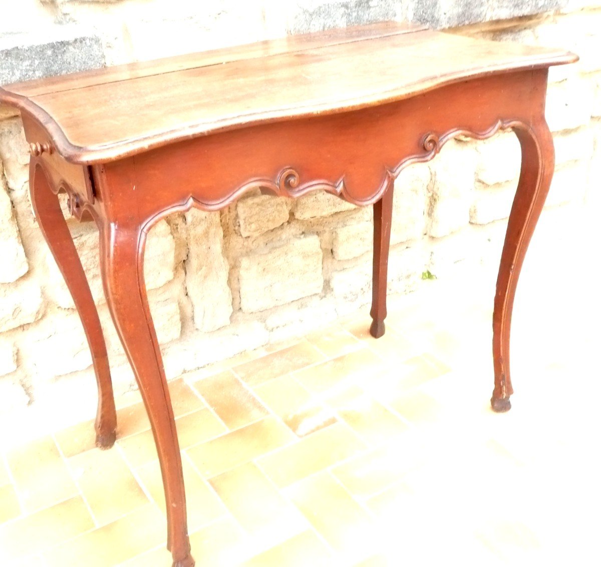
* **camera range to the terracotta floor tile at column 239, row 447:** 1.86 meters
* **point column 250, row 342 distance from viewpoint:** 2.14 meters
* **sensor-to-point column 237, row 373 distance:** 2.08 meters
* **distance from camera to point column 427, row 335:** 2.18 meters
* **depth to point column 41, row 420:** 1.94 meters
* **straight-line distance the terracotta floor tile at column 239, row 447 to point column 237, row 373:** 0.25 meters
